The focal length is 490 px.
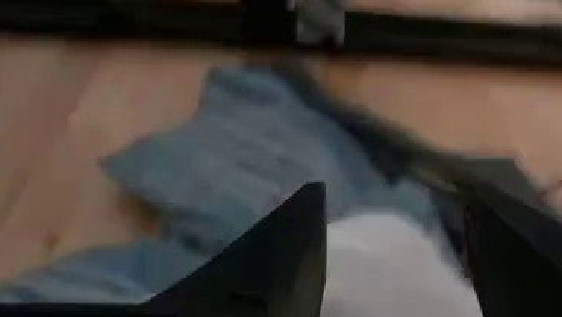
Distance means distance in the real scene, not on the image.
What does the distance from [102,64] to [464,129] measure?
1.191 feet

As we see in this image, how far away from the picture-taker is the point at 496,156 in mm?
418

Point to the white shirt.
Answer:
(388, 295)

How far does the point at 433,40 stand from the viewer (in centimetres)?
53.2

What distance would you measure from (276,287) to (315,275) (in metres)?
0.024

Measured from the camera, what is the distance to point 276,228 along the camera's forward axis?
79mm

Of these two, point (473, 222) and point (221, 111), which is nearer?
point (473, 222)

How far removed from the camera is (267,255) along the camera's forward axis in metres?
0.071

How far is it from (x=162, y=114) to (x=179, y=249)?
0.154m

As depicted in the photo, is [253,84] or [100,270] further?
[253,84]

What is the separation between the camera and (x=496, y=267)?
0.083m

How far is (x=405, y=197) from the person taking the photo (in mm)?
370

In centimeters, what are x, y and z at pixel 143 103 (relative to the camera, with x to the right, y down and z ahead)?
(-12.5, -5.1, 46.6)

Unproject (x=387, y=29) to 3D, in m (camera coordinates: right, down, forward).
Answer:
(0.123, -0.150, 0.547)

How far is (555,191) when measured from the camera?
393 millimetres

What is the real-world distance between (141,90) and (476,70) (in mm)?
351

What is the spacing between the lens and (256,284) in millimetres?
63
